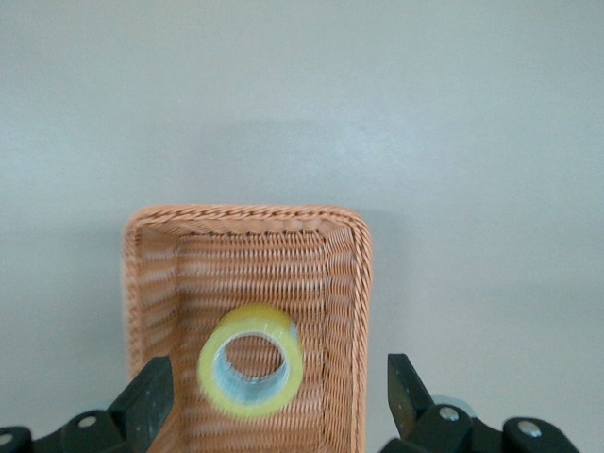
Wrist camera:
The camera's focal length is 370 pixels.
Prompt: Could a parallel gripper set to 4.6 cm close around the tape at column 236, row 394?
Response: no

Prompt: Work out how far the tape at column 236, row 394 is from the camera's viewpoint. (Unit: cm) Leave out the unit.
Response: 39.7

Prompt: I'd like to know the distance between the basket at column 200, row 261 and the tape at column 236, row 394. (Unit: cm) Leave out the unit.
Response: 15.1

